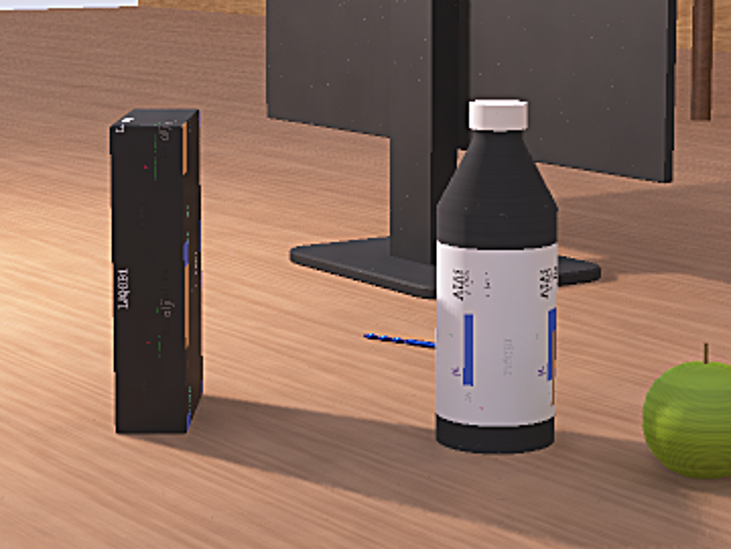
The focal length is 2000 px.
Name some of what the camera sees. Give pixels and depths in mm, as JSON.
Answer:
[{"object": "box", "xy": [157, 269], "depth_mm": 1065}, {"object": "bottle", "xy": [496, 291], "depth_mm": 1025}]

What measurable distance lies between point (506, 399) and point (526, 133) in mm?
461

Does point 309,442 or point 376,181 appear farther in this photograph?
point 376,181

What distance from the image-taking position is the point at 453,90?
1.523 m

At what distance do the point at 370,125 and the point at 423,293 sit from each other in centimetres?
22.8

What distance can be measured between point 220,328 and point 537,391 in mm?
365

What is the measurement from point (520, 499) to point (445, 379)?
4.21 inches

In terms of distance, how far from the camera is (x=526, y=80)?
145.6 centimetres

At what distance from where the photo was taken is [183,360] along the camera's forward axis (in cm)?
107.4

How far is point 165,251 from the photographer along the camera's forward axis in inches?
41.86

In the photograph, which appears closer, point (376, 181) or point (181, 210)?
point (181, 210)

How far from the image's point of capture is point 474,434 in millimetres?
1041

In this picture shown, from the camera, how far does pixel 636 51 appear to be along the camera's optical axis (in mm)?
1353

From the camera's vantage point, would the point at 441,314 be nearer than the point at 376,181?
Yes

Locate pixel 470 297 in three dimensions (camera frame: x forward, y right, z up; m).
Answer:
(1.030, 0.054, -0.012)

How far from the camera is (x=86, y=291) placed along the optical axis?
1484 mm

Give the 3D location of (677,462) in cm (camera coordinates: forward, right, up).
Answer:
(98.0, 15.3, -9.2)

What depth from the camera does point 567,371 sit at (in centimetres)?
122.9
